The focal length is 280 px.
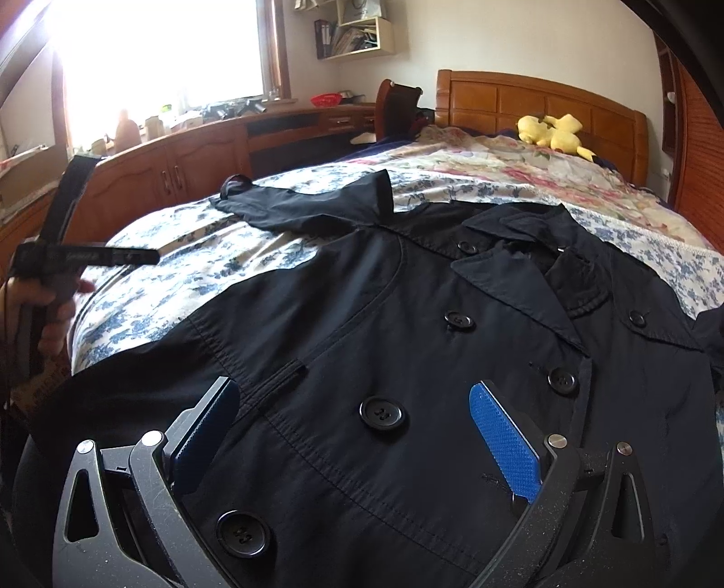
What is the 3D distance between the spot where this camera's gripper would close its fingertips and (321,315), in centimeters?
8.4

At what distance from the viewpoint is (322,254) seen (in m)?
0.264

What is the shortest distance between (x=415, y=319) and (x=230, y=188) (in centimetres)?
53.3

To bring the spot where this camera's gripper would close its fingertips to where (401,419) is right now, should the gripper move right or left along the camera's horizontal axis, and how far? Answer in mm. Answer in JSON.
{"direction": "right", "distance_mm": 23}

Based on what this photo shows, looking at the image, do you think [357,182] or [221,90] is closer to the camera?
[357,182]

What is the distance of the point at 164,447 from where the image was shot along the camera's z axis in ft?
0.197

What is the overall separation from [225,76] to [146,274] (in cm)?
167.7

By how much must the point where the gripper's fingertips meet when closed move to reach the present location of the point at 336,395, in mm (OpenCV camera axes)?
(-10, 15, 17)

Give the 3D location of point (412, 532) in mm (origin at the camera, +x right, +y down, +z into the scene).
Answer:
(23, 93, 81)

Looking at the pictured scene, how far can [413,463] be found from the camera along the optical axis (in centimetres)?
11.1

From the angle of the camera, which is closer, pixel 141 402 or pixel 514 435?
pixel 514 435

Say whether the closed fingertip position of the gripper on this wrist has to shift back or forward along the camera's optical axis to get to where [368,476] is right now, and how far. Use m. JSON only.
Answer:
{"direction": "back", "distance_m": 0.022}

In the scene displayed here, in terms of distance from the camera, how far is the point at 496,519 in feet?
0.262

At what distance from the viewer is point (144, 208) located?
30.19 inches

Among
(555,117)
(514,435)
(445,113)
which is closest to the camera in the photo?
(514,435)

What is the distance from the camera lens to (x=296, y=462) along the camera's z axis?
0.364 feet

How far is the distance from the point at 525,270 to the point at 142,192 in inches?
44.13

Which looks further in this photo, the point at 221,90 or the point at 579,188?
the point at 221,90

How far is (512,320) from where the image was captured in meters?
0.198

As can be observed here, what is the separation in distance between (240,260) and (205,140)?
92.6 cm

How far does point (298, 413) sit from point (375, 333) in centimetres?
7.9

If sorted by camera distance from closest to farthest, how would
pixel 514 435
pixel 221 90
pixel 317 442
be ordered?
1. pixel 514 435
2. pixel 317 442
3. pixel 221 90

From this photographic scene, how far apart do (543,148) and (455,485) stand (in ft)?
5.117

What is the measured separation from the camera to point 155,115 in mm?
801

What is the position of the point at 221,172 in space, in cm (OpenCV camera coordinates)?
(-55.6, -53.8, 99.4)

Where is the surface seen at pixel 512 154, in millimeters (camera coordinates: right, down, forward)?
(750, -685, 1027)

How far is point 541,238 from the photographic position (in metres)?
0.296
